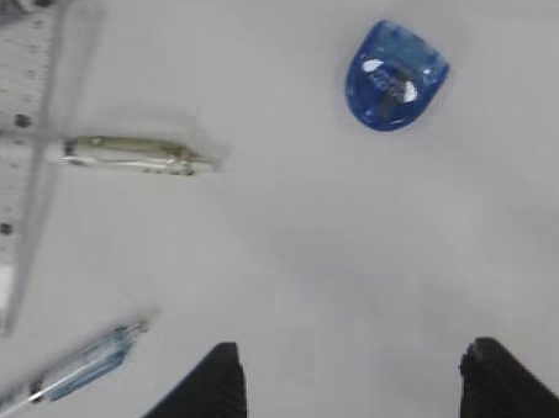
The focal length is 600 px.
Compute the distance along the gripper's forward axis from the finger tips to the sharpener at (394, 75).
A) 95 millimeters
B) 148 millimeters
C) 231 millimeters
B)
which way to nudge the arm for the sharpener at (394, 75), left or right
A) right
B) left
A)
